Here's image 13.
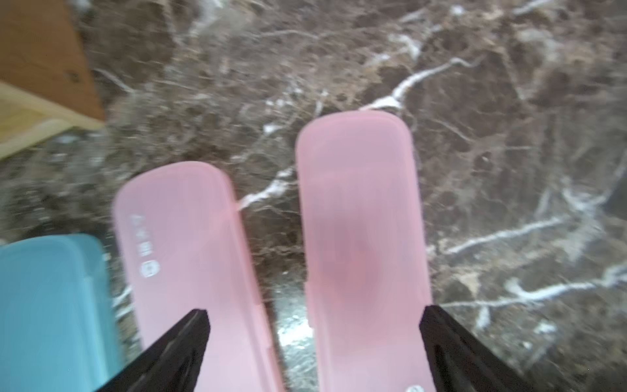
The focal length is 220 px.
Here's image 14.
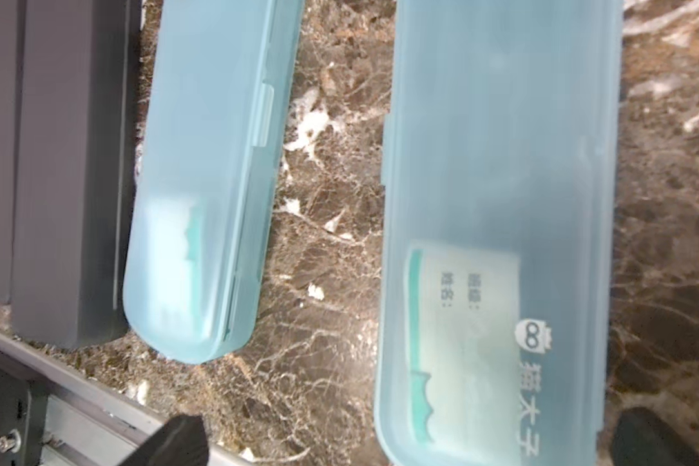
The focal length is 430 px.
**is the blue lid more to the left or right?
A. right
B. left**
A

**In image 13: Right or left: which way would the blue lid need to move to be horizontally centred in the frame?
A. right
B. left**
A

